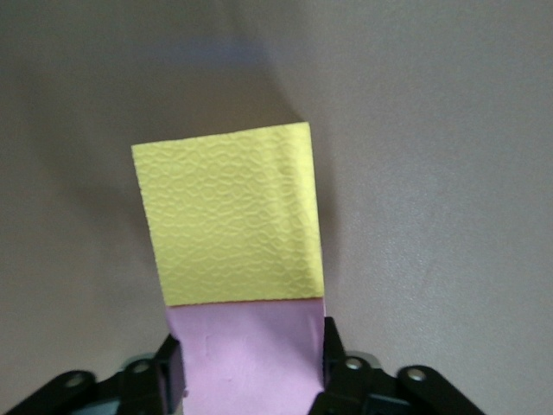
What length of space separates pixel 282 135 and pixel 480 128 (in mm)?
111

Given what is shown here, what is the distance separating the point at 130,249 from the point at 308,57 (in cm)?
14.0

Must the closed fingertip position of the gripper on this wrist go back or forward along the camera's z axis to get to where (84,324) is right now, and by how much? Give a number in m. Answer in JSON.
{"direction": "forward", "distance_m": 0.041}

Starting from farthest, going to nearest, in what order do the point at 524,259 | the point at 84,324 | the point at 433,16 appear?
the point at 84,324 → the point at 524,259 → the point at 433,16

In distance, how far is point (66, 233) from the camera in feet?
0.627

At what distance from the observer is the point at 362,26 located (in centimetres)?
15.3

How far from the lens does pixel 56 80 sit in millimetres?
171

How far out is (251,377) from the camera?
0.420ft

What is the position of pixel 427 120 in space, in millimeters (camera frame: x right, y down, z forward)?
(71, -42, 160)

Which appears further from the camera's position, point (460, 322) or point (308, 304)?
point (460, 322)

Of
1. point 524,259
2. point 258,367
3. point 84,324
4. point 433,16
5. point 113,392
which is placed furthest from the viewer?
point 84,324

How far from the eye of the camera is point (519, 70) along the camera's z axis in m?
0.151

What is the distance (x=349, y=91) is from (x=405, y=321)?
0.416 feet

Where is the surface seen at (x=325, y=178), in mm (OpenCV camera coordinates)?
(24, -15, 170)

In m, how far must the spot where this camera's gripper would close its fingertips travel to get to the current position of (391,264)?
0.079

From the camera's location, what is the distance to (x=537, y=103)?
15.4cm

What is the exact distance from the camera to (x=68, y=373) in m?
0.105

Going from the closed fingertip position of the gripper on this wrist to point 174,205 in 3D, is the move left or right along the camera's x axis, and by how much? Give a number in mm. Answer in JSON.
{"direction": "left", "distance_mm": 24}

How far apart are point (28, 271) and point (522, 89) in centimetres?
28.2

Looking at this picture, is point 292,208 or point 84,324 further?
point 84,324

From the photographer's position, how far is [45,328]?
0.208 m

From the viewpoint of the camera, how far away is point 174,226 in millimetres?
114

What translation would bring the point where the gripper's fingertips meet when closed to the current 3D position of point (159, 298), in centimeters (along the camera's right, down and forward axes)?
(-5.9, -0.7, 3.2)

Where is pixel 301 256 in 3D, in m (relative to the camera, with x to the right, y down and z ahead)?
(0.008, 0.016, 0.115)

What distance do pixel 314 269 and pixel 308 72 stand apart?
0.316ft

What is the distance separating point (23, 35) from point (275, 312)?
0.184 m
